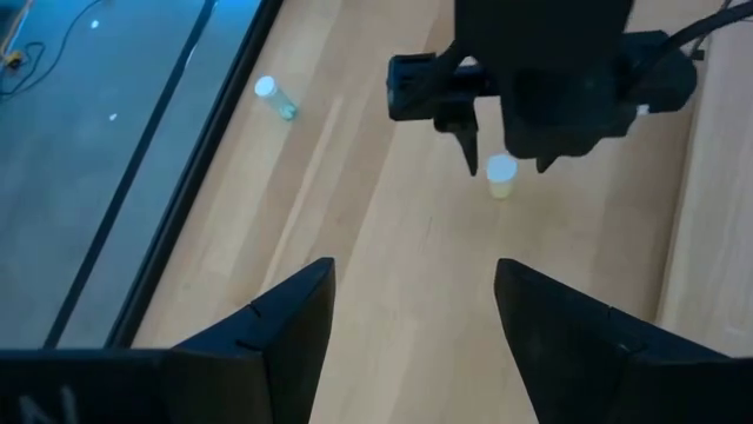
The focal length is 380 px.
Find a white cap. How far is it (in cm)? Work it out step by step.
Position in the image: (498, 160)
Edges: (487, 168), (517, 168)
Size in the image = 517 - 487 = 30 px
Actual size ≈ 2.6 cm
Distance from the camera = focal length × actual size / size in the image = 380 × 2.6 / 30 = 32.9 cm
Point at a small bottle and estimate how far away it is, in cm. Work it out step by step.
Position in the image: (267, 90)
Edges: (258, 80), (295, 117)
Size in the image = √((295 - 258)² + (117 - 80)²) = 52 px
Actual size ≈ 6.7 cm
Distance from the camera = focal length × actual size / size in the image = 380 × 6.7 / 52 = 49.0 cm
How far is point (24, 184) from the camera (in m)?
2.008
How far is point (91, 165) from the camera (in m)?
1.909
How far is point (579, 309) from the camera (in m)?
0.075
